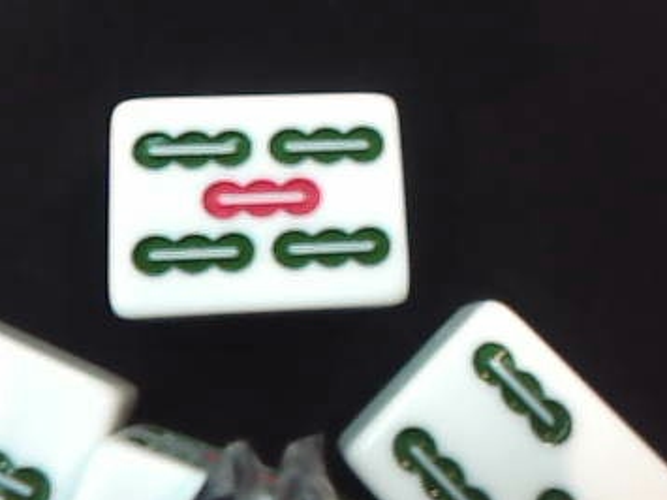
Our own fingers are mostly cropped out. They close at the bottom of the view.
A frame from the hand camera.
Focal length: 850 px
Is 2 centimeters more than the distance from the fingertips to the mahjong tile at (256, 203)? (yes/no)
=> no
